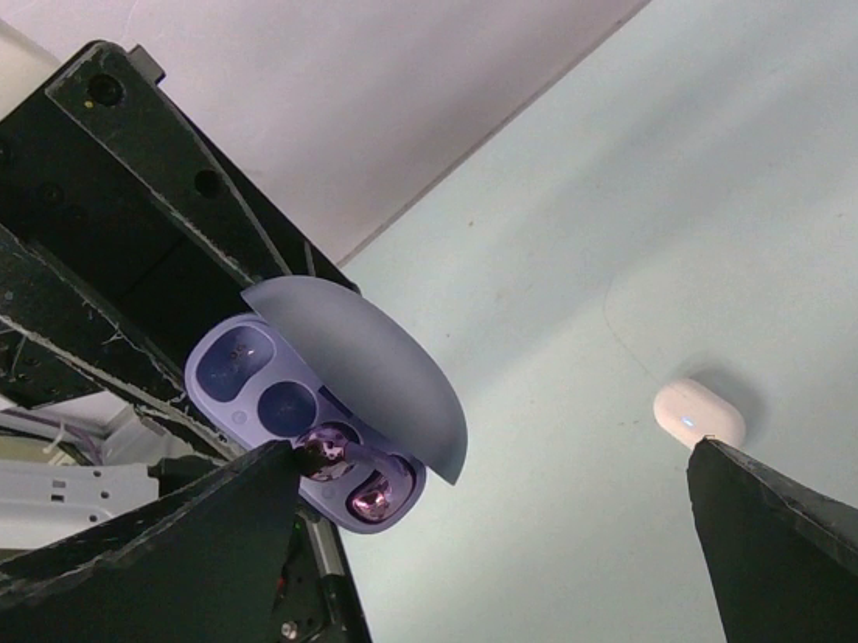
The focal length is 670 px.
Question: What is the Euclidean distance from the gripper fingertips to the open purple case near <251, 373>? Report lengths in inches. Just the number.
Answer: 2.3

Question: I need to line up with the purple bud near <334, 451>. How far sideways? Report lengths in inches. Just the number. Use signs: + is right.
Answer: -1.4

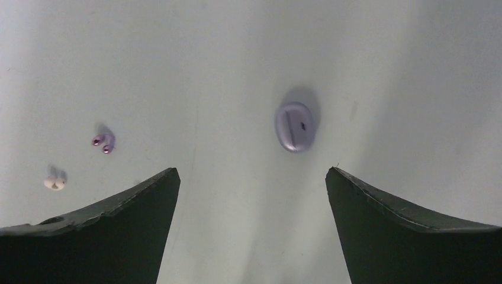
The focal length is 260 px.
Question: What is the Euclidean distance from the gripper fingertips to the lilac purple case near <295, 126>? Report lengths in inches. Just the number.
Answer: 7.0

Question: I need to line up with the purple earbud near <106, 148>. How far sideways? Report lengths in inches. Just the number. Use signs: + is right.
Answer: -8.2

